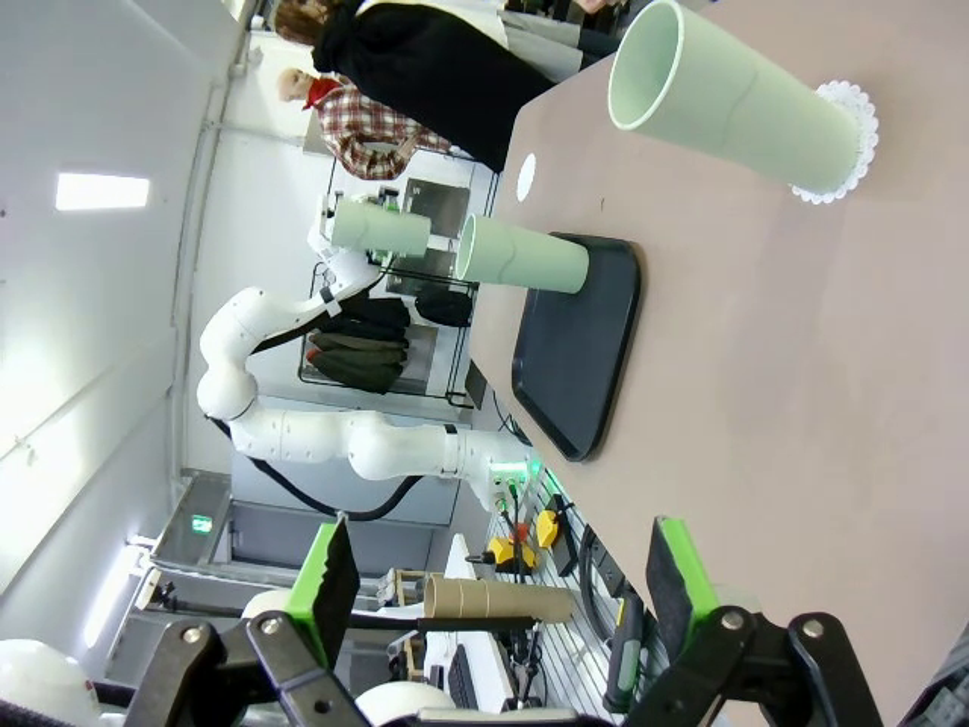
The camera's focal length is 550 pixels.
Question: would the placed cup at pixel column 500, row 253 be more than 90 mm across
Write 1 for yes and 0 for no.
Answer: 0

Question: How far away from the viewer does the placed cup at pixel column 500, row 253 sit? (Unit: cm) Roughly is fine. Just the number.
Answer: 65

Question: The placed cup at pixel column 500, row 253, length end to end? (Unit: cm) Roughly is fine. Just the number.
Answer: 17

